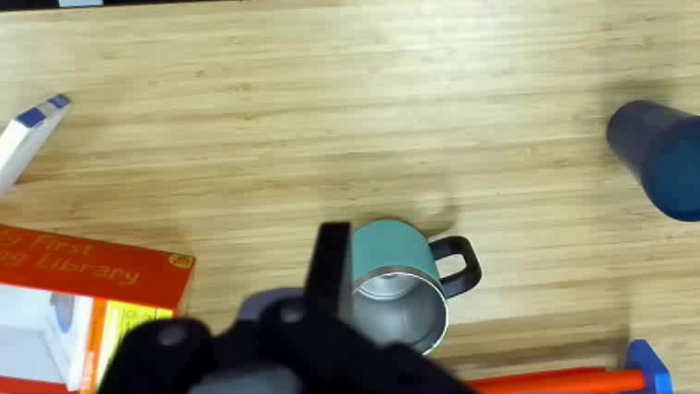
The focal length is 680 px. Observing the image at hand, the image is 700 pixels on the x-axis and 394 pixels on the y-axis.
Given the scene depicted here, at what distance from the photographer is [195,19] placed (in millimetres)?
581

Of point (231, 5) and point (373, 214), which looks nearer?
point (231, 5)

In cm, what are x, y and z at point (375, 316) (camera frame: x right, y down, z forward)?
(2.5, 11.1, 63.8)

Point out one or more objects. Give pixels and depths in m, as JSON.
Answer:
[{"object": "wooden table", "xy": [285, 106], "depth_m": 0.611}, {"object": "teal-green cup", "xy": [396, 246], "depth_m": 0.585}]

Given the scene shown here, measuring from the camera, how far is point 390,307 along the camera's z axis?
2.123 ft

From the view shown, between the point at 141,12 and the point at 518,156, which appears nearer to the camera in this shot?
the point at 141,12

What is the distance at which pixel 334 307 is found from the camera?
0.415 ft

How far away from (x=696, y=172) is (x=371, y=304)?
31.2 centimetres

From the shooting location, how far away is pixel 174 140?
620 millimetres

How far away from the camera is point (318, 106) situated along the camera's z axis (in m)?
0.61

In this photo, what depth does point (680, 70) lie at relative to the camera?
60.2 centimetres

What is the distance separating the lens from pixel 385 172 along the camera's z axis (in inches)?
25.09

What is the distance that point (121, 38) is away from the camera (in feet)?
1.92

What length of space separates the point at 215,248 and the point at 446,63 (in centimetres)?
27.9

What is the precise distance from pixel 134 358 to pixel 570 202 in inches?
23.72

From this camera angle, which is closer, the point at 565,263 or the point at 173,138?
the point at 173,138

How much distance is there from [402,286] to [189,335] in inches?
21.58

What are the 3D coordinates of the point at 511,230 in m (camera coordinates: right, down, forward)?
(0.161, 0.034, 0.664)
